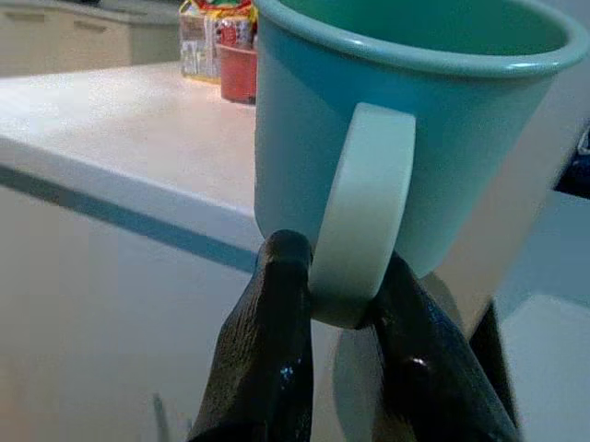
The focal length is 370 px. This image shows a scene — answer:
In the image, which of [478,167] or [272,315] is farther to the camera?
[478,167]

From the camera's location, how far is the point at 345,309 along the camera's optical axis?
72 millimetres

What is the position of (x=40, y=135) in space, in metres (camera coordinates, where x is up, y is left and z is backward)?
(0.081, 0.251, -0.369)

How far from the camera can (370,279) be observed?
6.8 centimetres

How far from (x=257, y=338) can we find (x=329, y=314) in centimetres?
1.9

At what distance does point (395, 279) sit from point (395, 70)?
0.042m

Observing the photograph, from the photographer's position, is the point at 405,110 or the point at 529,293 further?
the point at 529,293

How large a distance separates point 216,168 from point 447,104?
297mm

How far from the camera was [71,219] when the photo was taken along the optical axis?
1.231 feet

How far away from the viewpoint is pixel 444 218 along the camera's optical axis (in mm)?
113

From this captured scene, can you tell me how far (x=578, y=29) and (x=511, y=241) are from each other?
0.157 m

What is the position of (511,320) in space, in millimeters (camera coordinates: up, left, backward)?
(-94, -197, -336)

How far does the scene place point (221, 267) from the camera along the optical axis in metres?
0.331

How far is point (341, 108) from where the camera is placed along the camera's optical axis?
0.085 m

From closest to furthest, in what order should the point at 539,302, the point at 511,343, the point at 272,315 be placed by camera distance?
the point at 272,315 → the point at 511,343 → the point at 539,302

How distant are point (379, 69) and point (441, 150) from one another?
0.026 meters

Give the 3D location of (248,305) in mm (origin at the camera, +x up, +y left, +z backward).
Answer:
(-16, 8, -68)

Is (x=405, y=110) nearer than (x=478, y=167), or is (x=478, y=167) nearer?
(x=405, y=110)

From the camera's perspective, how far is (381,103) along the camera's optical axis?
8.1cm

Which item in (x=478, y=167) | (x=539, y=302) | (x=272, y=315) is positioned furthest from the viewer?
(x=539, y=302)

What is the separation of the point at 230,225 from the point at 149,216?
8.3 cm

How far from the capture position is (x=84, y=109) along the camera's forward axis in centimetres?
46.9

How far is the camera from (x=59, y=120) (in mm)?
420
